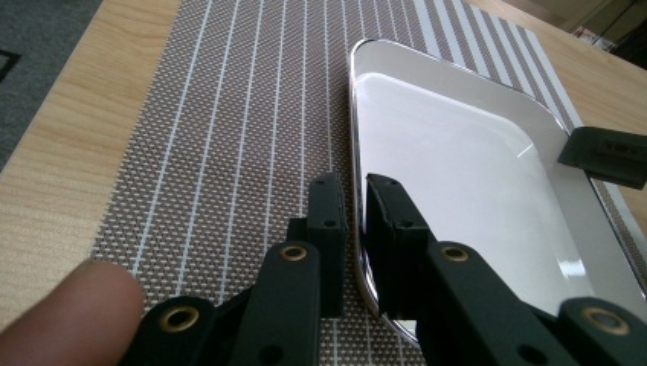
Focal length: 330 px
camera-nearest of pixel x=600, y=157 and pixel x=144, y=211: pixel x=144, y=211
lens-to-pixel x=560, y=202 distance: 19.3 centimeters
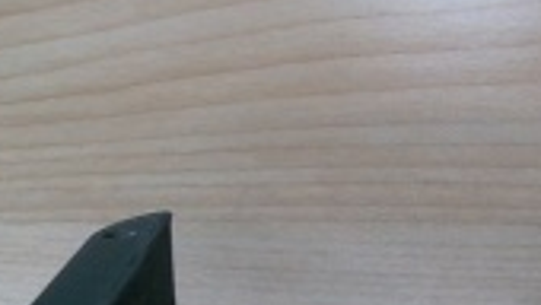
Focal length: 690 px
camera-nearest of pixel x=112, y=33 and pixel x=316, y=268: pixel x=316, y=268
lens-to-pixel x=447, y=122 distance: 13.1 centimeters
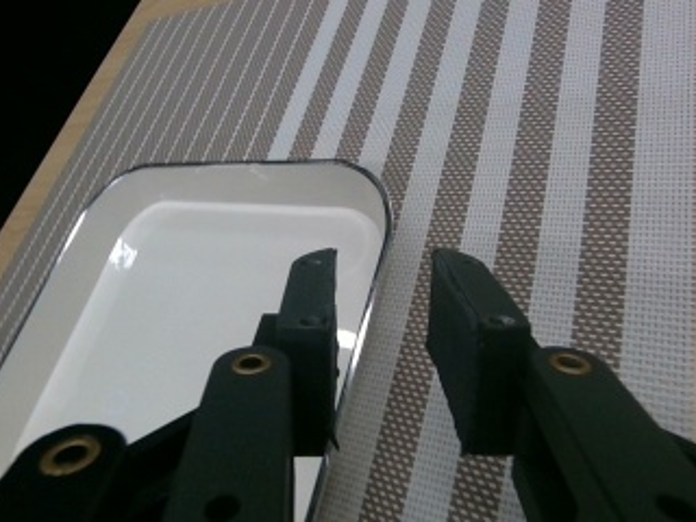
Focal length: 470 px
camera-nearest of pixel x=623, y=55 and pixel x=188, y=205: pixel x=623, y=55
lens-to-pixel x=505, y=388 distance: 6.6 centimeters
